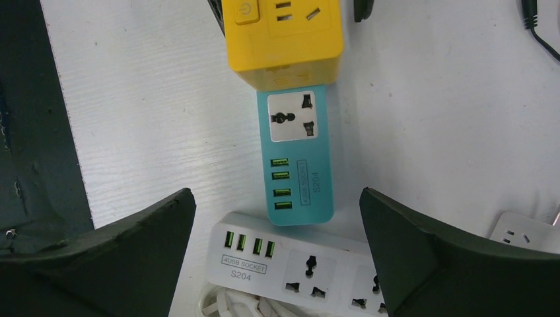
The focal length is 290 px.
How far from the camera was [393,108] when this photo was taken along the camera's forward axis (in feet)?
0.736

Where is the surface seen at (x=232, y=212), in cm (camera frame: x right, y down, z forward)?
(-4.0, 4.3, 23.7)

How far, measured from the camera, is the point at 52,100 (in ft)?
0.818

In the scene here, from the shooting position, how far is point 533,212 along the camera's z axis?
21.8 centimetres

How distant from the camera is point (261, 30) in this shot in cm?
14.1

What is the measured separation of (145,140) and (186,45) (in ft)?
0.284

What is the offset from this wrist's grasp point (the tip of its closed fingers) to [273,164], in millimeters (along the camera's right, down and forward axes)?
(-4, -16, 55)

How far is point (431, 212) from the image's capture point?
225 millimetres

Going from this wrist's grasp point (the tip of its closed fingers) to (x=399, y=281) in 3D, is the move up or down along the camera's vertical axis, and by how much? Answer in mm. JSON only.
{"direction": "down", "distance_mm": 26}

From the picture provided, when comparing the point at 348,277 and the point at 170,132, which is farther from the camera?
the point at 170,132

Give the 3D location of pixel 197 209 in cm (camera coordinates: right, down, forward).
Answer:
(-7.0, 4.1, 24.1)

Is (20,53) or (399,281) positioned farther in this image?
(20,53)

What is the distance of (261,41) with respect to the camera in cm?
14.1

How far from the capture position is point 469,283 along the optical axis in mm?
65

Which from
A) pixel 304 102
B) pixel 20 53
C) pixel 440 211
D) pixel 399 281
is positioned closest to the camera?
pixel 399 281

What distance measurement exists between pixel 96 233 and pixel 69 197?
0.209 m

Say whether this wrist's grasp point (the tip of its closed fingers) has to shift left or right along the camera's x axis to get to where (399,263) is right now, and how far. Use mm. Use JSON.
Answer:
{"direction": "right", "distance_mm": 44}

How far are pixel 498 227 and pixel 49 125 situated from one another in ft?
1.246

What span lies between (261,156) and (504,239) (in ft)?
0.626

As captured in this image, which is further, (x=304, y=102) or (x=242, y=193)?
(x=242, y=193)

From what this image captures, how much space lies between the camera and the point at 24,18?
0.247 m

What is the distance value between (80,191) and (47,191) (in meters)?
0.031

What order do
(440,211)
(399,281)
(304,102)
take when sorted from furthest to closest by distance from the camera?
(440,211) → (304,102) → (399,281)

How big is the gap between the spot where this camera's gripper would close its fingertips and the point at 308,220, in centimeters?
6.2

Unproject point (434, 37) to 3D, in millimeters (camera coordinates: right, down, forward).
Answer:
(119, -96, 220)

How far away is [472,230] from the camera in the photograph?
223 mm

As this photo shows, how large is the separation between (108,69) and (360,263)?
25.7 centimetres
